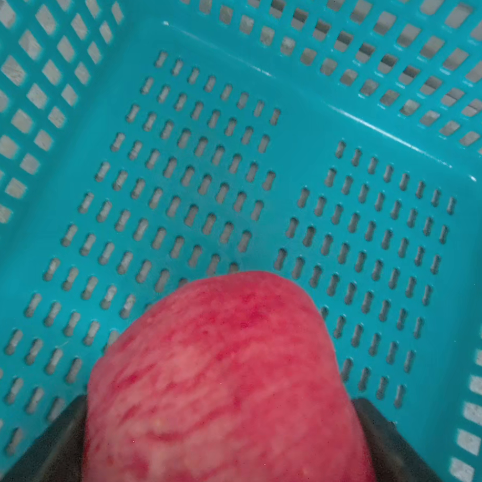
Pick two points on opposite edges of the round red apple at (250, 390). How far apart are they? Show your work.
Real size ≈ 5.7 cm
Edges: (87, 390), (345, 390)
Size in pixels = 345 - 87 = 258 px
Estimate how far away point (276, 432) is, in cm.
6.4
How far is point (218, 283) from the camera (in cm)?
8.5
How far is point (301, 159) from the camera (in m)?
0.171
